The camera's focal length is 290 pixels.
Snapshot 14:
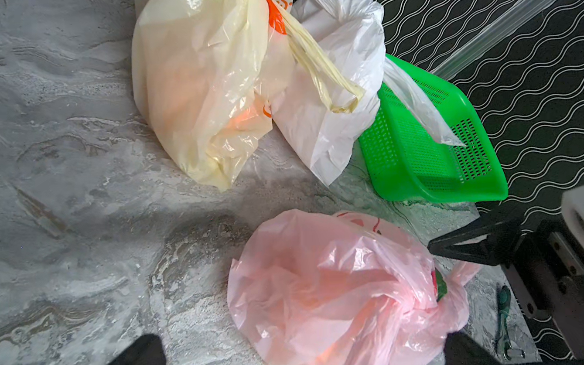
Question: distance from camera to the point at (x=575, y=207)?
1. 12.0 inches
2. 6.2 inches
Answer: 2

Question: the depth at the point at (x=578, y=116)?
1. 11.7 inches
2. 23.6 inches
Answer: 2

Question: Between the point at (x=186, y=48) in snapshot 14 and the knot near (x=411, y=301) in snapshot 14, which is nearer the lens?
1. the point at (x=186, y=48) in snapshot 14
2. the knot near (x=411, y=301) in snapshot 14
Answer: 2

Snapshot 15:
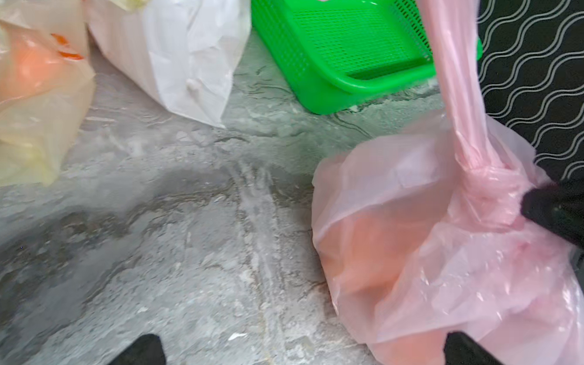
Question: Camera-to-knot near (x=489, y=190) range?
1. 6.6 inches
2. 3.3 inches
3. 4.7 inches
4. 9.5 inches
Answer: 1

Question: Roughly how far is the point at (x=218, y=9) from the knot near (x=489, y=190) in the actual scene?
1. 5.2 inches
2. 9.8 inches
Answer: 2

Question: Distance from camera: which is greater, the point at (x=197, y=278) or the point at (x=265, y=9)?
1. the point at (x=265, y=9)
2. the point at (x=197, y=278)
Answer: 1

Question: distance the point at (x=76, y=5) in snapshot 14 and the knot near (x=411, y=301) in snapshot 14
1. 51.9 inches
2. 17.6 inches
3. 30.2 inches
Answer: 2

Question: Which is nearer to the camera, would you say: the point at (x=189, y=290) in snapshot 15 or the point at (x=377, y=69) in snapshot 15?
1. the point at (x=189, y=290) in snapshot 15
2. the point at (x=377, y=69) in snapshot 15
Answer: 1

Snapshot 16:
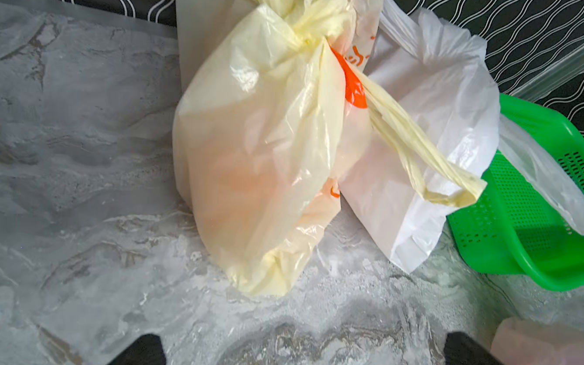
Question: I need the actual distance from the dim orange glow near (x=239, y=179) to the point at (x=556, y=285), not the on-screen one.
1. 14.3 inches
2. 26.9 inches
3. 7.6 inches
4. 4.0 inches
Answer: 1

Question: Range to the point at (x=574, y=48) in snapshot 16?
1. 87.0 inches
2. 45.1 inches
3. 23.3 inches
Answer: 3

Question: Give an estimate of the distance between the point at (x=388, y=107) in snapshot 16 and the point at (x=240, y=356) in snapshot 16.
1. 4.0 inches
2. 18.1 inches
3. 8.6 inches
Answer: 3

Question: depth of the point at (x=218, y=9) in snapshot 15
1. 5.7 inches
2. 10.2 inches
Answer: 2

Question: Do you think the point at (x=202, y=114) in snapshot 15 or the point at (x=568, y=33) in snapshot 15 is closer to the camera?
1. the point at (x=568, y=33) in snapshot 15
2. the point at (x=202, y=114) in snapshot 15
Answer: 2

